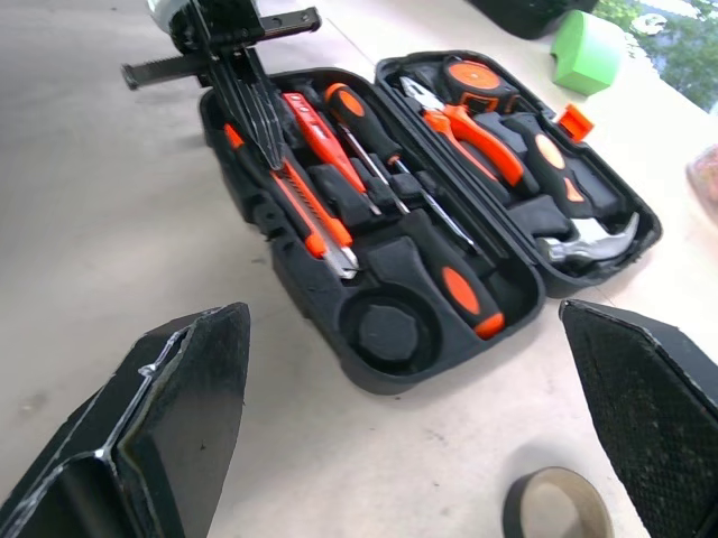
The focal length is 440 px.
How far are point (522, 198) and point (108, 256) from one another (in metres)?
0.285

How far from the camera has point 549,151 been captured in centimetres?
35.1

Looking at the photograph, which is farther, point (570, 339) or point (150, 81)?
point (150, 81)

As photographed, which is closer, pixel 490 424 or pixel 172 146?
pixel 490 424

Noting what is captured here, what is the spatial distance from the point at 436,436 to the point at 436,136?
215mm

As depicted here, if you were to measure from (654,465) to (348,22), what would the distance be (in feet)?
1.541

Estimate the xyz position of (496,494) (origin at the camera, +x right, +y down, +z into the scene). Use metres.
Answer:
(0.073, 0.111, 0.221)

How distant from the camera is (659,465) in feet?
0.226

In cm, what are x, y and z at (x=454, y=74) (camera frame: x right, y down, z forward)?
(8.9, -17.2, 37.8)

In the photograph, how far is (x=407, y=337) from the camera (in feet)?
0.803

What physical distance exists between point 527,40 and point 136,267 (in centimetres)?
50.3

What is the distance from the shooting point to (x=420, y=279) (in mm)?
261

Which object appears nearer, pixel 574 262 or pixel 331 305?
pixel 331 305

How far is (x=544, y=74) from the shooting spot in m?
0.477

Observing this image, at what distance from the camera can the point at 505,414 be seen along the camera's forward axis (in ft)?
0.805

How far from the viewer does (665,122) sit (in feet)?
1.589

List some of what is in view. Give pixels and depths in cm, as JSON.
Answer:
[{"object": "utility knife", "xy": [301, 206], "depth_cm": 27.4}]

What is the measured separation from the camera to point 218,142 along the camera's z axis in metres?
0.288
